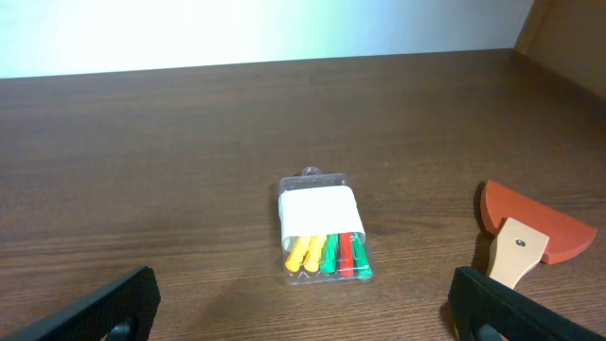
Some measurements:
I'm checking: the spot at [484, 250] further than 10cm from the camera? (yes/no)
yes
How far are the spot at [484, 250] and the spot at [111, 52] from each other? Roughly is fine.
64cm
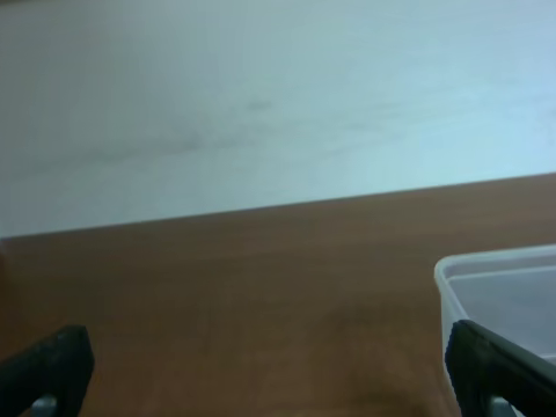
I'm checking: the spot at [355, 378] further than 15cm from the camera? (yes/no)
yes
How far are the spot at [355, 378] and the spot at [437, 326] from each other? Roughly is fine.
10cm
